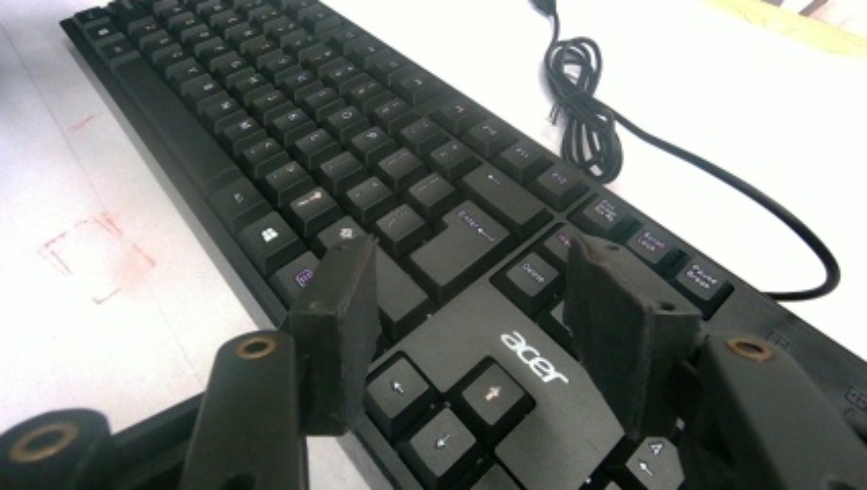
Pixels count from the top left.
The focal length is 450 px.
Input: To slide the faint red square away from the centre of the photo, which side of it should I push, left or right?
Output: right
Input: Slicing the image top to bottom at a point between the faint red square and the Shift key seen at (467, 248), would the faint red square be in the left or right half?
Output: left
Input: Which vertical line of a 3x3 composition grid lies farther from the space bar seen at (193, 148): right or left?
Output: right
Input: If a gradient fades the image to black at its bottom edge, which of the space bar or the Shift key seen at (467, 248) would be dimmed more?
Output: the Shift key
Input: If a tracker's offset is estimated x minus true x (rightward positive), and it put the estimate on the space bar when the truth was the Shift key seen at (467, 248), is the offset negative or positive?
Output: negative
